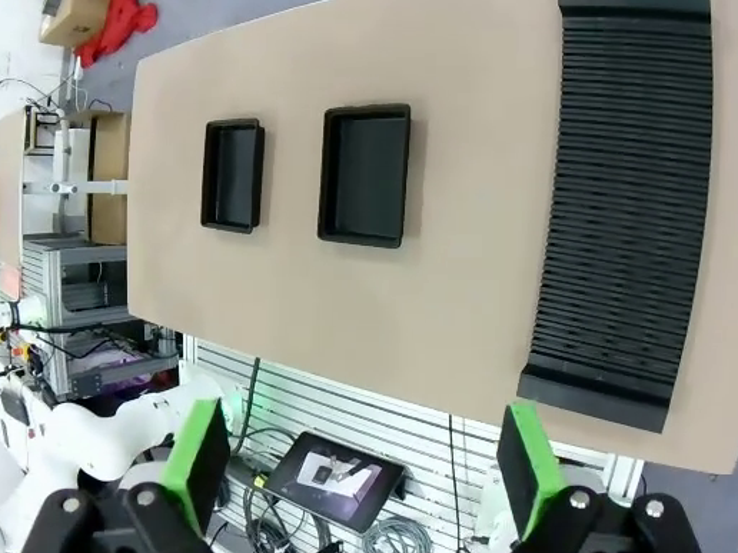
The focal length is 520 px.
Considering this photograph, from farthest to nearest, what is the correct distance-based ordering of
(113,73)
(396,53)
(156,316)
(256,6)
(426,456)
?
(113,73)
(256,6)
(156,316)
(426,456)
(396,53)

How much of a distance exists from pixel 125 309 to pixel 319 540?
4.978 ft

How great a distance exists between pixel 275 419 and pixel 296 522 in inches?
9.81

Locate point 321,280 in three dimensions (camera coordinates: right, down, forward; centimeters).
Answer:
(-7.3, 0.7, 78.1)

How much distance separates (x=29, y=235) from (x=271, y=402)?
91.42 inches

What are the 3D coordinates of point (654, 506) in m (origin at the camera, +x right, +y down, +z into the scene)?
(0.060, 0.048, 0.088)

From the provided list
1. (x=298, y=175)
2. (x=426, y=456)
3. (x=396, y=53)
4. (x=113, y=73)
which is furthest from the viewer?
(x=113, y=73)

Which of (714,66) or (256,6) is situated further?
(256,6)

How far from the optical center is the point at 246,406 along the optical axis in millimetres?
1032

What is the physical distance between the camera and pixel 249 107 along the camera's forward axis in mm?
838

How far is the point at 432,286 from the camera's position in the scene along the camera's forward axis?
677 millimetres

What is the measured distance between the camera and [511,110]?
591 millimetres

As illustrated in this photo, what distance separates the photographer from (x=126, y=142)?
193.7cm

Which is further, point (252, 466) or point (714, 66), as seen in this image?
point (252, 466)

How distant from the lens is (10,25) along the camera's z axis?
2.574 m

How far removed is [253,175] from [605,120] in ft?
1.777

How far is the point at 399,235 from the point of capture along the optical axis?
0.664 m

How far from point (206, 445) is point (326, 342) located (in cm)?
67.1

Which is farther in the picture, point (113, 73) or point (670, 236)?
point (113, 73)

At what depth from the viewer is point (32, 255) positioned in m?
1.848

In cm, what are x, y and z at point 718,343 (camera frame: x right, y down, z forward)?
(38.8, 7.5, 47.3)

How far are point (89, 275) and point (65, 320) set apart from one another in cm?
74.3

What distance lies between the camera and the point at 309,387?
1.000 meters
